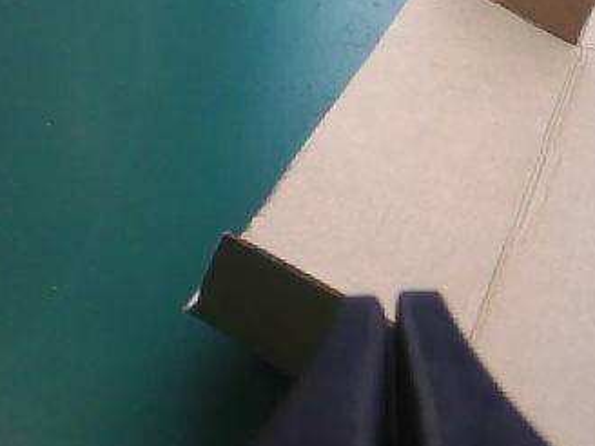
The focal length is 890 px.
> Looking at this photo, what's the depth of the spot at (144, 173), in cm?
It's about 43.7cm away.
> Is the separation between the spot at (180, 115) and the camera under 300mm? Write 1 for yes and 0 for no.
0
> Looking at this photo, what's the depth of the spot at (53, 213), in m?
I'd say 0.421m.
